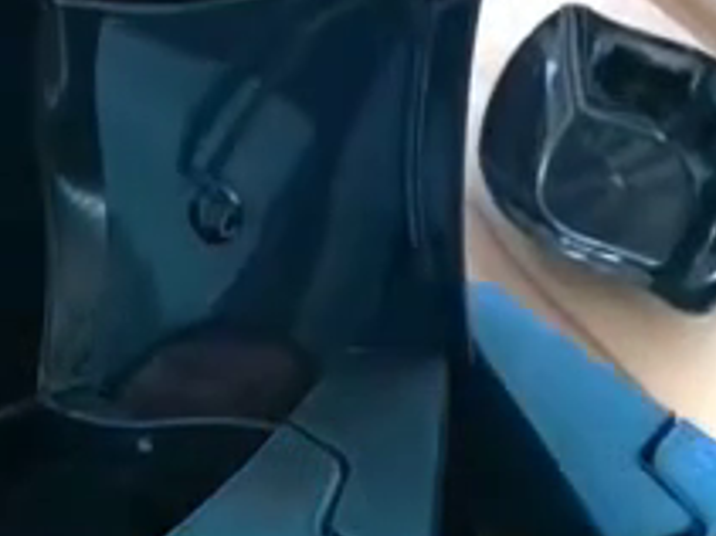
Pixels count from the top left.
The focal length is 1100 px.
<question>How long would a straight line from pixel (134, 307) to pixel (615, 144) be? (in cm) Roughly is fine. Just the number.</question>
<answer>22</answer>
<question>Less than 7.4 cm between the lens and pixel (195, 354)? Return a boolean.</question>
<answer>false</answer>
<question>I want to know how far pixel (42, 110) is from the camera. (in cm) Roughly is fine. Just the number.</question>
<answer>14</answer>
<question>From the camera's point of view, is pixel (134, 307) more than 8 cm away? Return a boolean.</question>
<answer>true</answer>
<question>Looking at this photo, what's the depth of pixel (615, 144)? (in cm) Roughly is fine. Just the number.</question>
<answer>33</answer>
